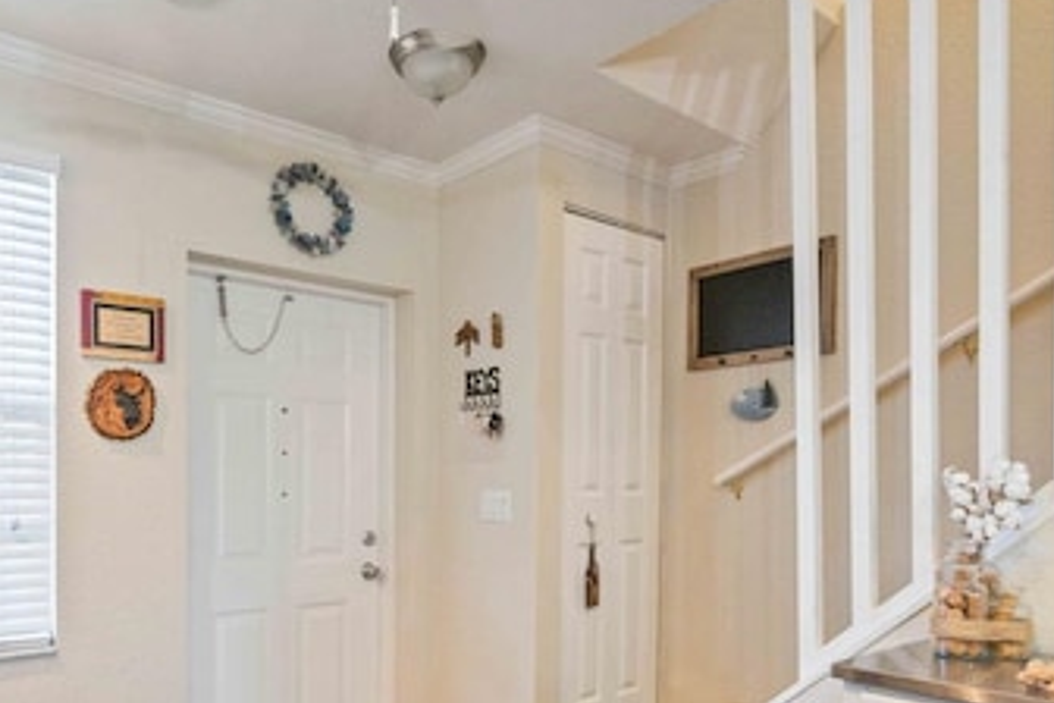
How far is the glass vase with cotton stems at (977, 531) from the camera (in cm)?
157.5
